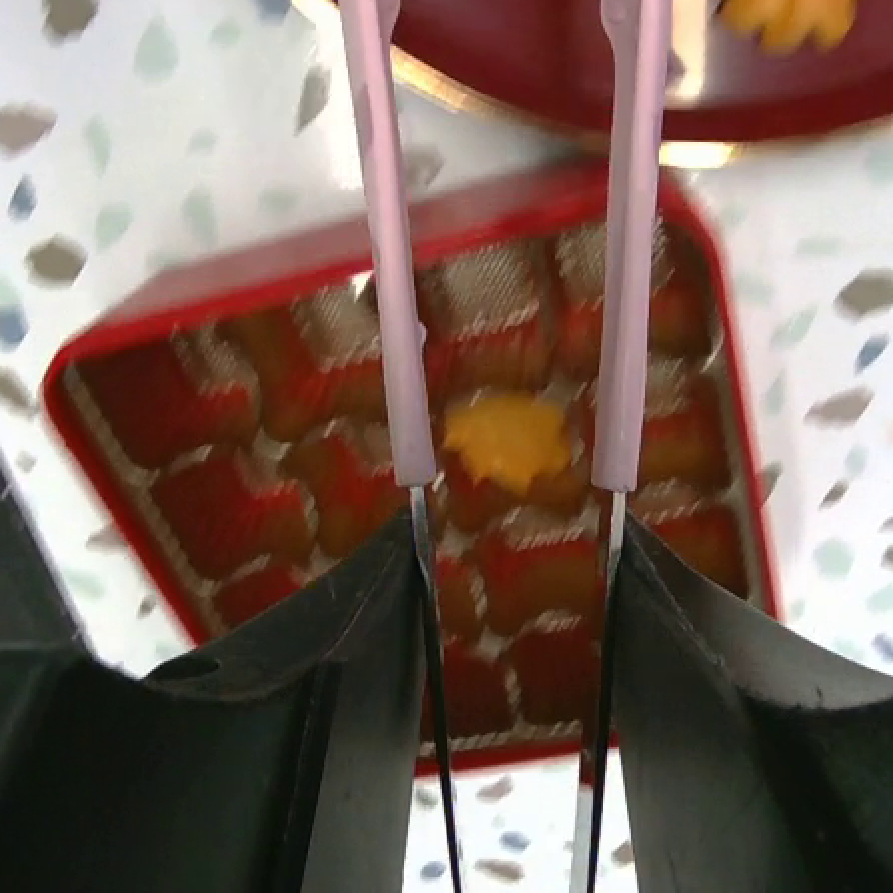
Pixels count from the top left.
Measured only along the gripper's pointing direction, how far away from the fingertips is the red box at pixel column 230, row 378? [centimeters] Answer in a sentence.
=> The gripper's remaining advance to be level with the red box is 8.8 cm.
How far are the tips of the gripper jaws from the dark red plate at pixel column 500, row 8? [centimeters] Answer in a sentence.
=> Right now, the dark red plate is 14.1 cm from the gripper tips.
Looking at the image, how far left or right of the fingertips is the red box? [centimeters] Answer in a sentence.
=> With respect to the gripper tips, the lateral displacement of the red box is 9.1 cm left.
